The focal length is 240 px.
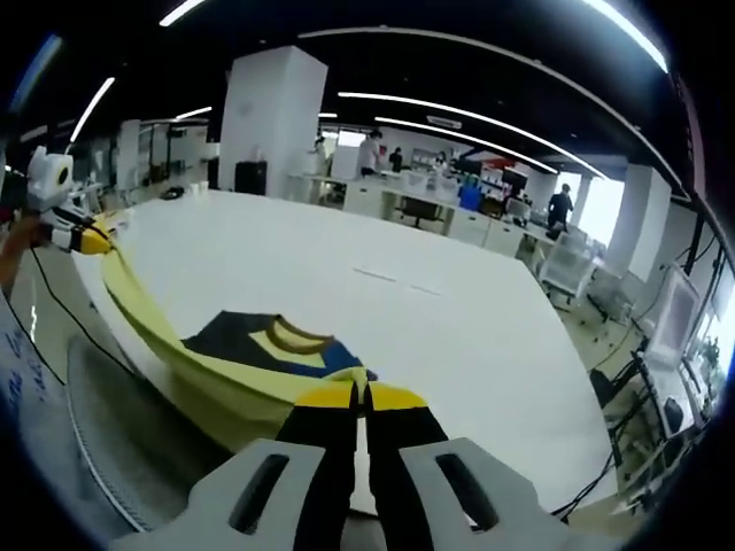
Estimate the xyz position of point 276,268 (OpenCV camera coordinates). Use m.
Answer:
(-0.243, -0.023, 0.649)

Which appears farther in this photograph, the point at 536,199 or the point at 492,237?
the point at 536,199

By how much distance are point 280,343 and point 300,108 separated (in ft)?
10.71

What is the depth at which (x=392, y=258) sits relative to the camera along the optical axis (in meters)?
0.82

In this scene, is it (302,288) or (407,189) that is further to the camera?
(407,189)

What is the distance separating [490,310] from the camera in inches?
24.61

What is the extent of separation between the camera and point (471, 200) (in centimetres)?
231.0

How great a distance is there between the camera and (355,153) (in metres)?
2.40

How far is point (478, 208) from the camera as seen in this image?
231.1cm

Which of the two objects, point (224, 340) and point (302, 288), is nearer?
point (224, 340)

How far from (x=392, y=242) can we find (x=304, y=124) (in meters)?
2.83

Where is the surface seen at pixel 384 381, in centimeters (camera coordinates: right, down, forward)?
(3.4, 17.4, 37.4)

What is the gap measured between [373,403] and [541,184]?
6.71 m

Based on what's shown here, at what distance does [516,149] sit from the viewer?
4649mm

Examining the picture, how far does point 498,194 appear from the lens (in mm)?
4260

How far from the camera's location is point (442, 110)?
4657mm

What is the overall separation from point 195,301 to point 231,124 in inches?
127.86

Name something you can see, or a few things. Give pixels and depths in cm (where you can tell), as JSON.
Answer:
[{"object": "garment", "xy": [230, 372]}, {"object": "table", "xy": [459, 310], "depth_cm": 60.1}]
